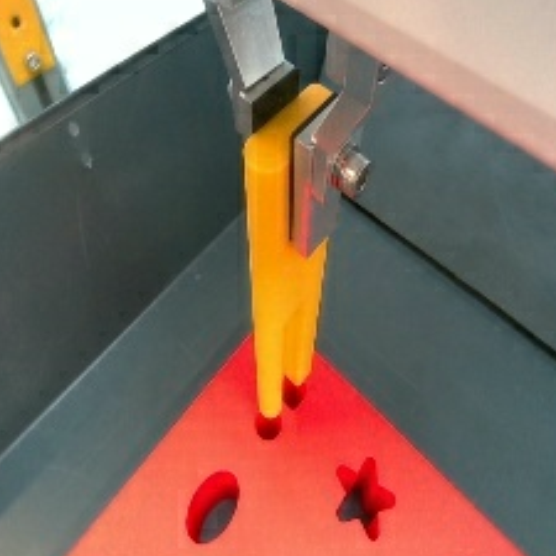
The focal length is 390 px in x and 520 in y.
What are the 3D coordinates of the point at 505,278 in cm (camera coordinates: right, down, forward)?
(20.8, 0.0, 35.4)

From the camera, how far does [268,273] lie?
154mm

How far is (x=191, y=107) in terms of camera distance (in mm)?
338

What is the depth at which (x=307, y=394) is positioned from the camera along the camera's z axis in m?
0.270

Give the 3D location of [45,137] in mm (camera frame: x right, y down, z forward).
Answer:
(-160, -73, 261)

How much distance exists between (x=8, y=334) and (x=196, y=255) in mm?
169

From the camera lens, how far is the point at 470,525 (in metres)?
0.231

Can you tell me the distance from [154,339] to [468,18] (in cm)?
32.3

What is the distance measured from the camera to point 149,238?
344 mm

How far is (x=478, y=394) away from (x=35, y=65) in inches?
15.88

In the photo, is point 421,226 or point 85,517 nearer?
point 85,517

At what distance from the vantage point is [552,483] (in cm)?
29.2

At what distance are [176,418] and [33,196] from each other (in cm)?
16.3

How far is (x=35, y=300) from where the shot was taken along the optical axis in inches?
11.14

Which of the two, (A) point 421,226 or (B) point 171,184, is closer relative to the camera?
(B) point 171,184

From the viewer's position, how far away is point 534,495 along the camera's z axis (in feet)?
0.942

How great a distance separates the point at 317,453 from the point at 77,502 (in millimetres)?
181

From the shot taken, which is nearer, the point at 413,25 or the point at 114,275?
the point at 413,25

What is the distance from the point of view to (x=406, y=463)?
0.815ft

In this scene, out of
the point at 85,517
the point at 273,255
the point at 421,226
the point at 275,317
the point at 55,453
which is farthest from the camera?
the point at 421,226

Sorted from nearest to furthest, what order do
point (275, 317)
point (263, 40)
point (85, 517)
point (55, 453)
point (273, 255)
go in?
point (263, 40) → point (273, 255) → point (275, 317) → point (85, 517) → point (55, 453)

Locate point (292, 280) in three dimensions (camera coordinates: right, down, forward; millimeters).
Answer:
(6, 1, 165)

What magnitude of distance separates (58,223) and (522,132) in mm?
297
